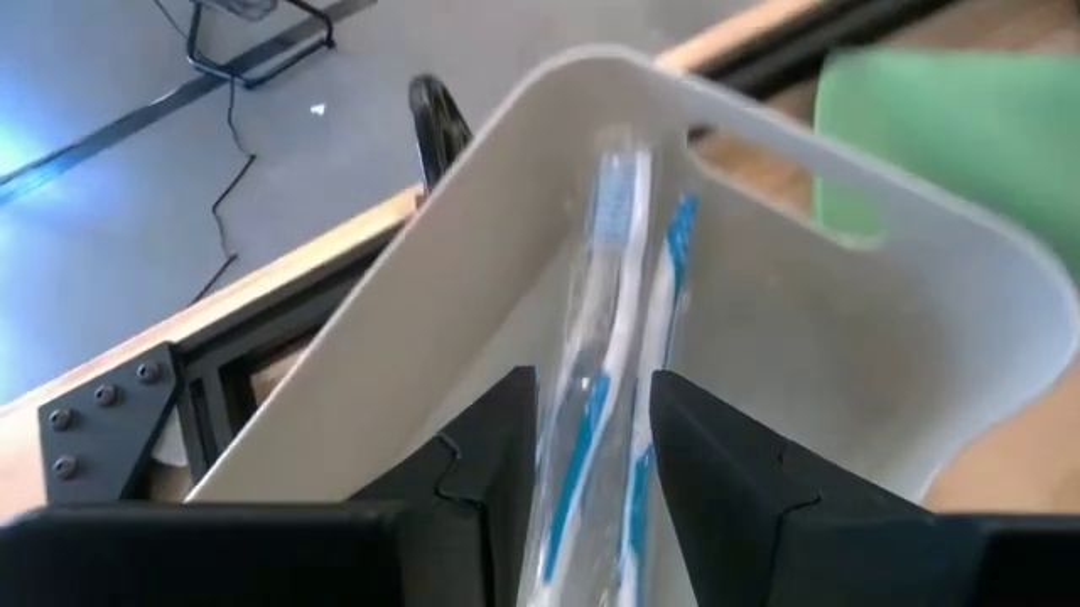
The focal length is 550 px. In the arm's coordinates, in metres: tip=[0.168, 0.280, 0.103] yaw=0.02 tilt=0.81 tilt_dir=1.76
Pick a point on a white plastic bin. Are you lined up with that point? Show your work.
White plastic bin: at (844, 363)
Going straight down, the gripper lands at: (611, 453)
Offset right in the picture ≈ 0.077 m
Offset up in the picture ≈ 0.031 m
Picture right, in the arm's axes = (cos(yaw), sin(yaw)) = (cos(0.02), sin(0.02)) = (1.000, 0.020)
Picture up, in the arm's axes = (-sin(yaw), cos(yaw)) = (-0.020, 1.000)
Move = offset right · picture right + offset up · picture up = 0.077 · (1.000, 0.020) + 0.031 · (-0.020, 1.000) = (0.076, 0.033) m
Target = tip + move = (0.168, 0.280) + (0.076, 0.033) = (0.244, 0.313) m
Length of the move = √(0.076² + 0.033²) = 0.083 m
Lined up (within 0.02 m)? 0.083 ≥ 0.02, so no
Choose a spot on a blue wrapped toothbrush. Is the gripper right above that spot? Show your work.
Blue wrapped toothbrush: at (594, 363)
Going straight down, the gripper lands at: (611, 453)
Offset right in the picture ≈ -0.003 m
Offset up in the picture ≈ 0.025 m
Picture right, in the arm's axes = (cos(yaw), sin(yaw)) = (cos(0.02), sin(0.02)) = (1.000, 0.020)
Picture up, in the arm's axes = (-sin(yaw), cos(yaw)) = (-0.020, 1.000)
Move = offset right · picture right + offset up · picture up = -0.003 · (1.000, 0.020) + 0.025 · (-0.020, 1.000) = (-0.004, 0.025) m
Target = tip + move = (0.168, 0.280) + (-0.004, 0.025) = (0.164, 0.305) m
Length of the move = √((-0.004)² + 0.025²) = 0.025 m
Lined up (within 0.02 m)? 0.025 ≥ 0.02, so no
